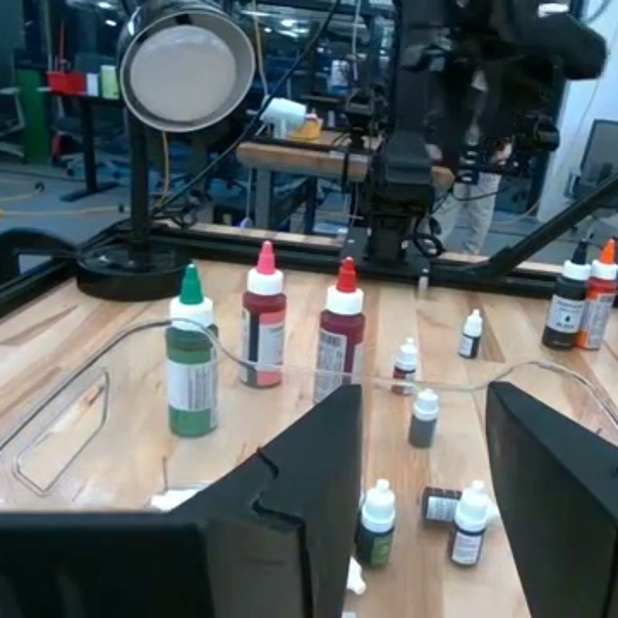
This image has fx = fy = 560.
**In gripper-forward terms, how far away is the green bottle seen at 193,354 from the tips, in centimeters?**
24.2cm

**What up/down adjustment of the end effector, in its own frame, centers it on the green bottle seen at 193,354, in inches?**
down by 3.8in

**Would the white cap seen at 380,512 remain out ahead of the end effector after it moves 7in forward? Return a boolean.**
false

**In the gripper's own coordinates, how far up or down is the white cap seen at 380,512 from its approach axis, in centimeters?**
down by 14.4cm

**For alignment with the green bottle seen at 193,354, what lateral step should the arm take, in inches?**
left by 5.3in

